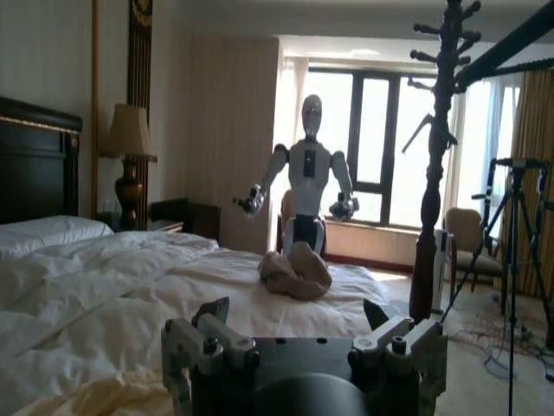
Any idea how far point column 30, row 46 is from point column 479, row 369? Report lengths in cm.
approximately 334.1cm

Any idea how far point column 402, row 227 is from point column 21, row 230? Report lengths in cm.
approximately 443.3cm

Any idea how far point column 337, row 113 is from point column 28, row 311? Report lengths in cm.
approximately 437.5cm

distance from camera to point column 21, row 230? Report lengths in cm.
approximately 146.3cm

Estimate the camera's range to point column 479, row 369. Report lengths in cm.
approximately 193.9cm

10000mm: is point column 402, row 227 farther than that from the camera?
no

